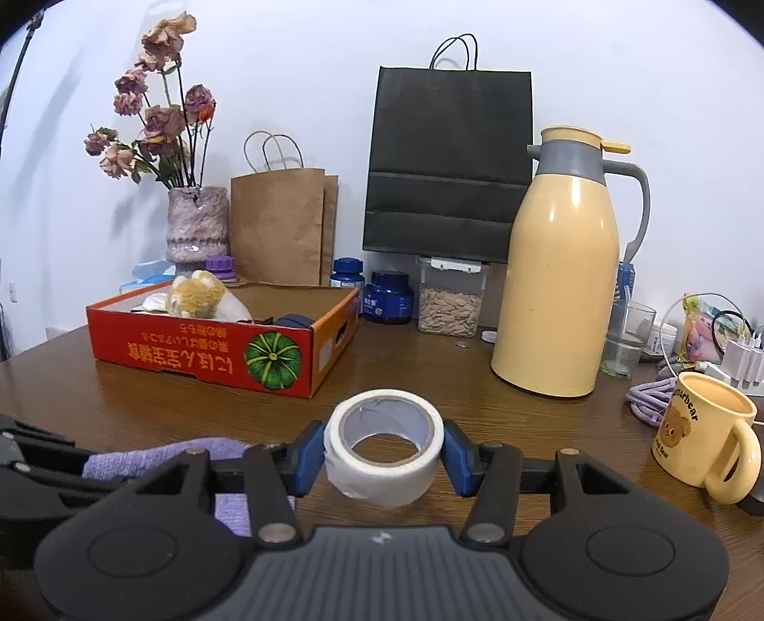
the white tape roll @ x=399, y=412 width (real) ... 4 cm
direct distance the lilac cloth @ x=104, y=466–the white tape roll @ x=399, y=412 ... 15 cm
